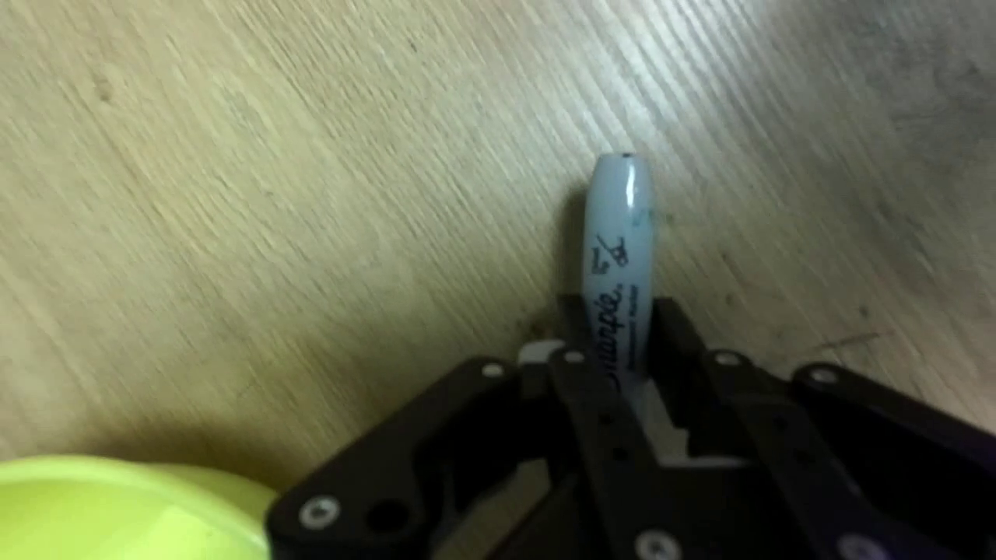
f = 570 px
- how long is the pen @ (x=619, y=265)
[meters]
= 0.06
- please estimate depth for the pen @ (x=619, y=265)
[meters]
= 0.15
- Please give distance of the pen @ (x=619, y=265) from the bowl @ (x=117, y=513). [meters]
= 0.21
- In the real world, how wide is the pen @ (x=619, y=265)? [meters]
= 0.02
